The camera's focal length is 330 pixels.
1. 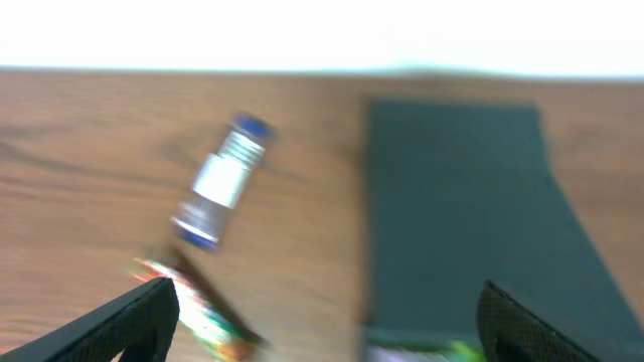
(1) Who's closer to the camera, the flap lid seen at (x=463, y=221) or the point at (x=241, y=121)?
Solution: The flap lid seen at (x=463, y=221)
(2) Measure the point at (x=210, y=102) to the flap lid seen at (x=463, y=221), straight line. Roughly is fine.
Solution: 12 in
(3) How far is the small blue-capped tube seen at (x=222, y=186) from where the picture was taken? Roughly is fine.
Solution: 13 in
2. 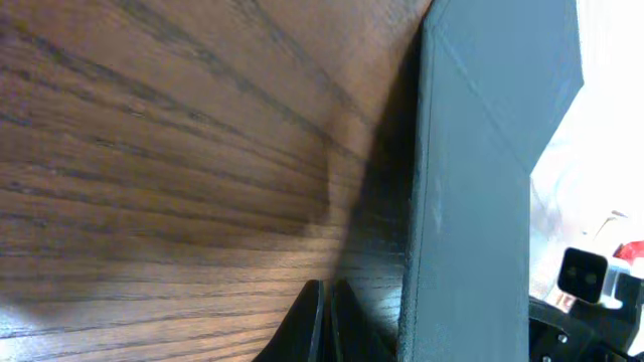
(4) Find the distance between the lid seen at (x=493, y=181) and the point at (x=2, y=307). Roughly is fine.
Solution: 7 in
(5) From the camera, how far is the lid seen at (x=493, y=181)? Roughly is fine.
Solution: 7 in
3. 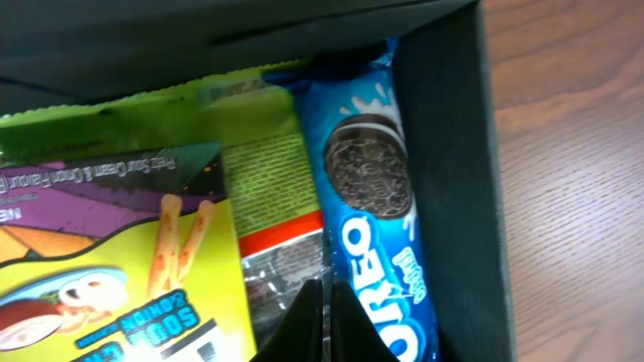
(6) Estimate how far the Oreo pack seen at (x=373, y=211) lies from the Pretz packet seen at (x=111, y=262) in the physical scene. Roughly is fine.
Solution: 4 in
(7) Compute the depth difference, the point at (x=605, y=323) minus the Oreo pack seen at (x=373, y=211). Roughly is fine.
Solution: 6 in
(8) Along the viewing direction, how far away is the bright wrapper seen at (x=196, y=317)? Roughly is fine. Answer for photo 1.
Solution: 12 in
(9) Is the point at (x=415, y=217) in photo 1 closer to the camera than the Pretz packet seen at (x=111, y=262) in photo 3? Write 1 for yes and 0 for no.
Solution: 0
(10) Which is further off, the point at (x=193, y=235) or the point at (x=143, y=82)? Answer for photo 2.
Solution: The point at (x=193, y=235)
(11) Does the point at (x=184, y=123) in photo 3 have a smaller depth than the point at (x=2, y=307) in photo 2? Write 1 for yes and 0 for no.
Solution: 0
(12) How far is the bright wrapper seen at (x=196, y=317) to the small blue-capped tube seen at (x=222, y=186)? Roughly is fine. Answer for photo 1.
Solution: 5 in
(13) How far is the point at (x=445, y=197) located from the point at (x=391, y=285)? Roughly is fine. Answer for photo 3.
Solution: 2 in
